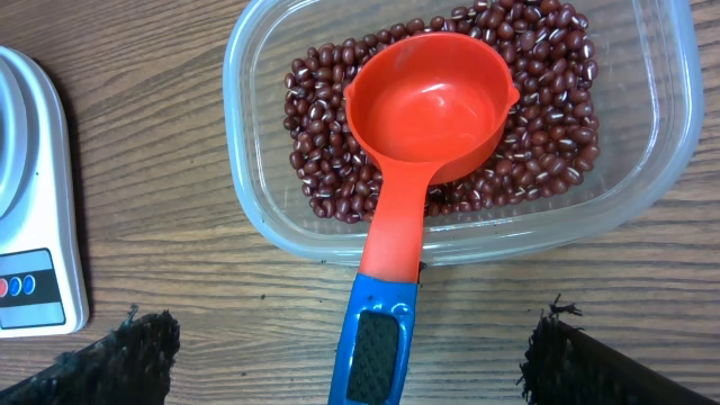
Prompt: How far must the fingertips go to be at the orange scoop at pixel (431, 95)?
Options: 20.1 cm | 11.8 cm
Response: 11.8 cm

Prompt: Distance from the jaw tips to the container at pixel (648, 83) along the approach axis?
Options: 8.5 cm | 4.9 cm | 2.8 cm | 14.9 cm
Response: 4.9 cm

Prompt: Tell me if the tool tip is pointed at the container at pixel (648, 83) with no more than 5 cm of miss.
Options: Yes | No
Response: No

